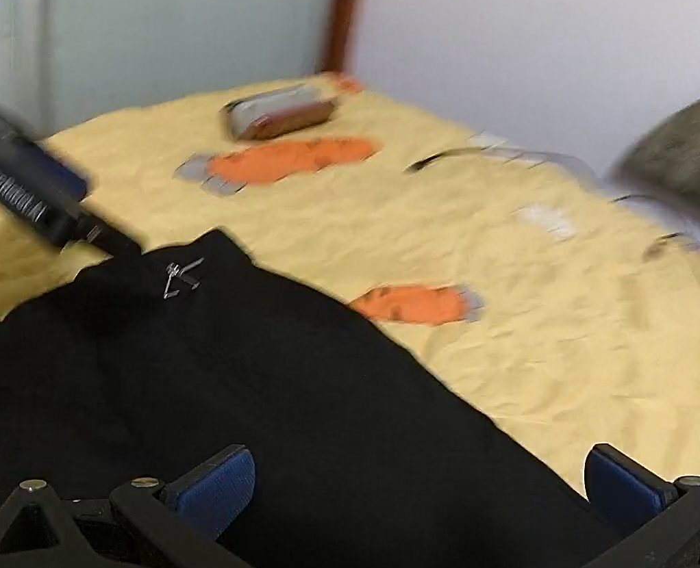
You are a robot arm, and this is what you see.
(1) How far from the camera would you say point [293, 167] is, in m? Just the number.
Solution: 0.528
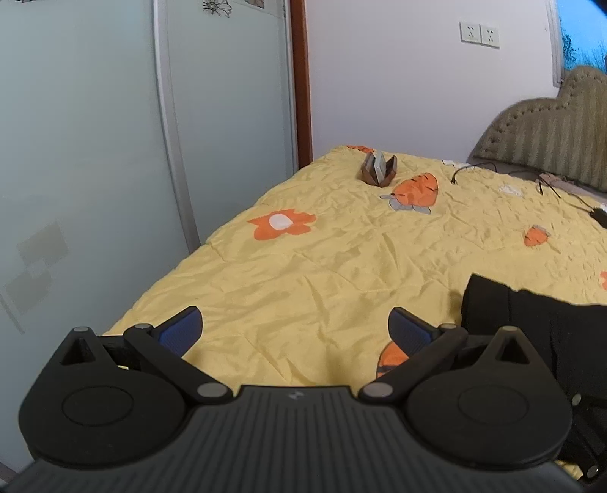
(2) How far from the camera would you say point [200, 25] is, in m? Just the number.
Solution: 0.546
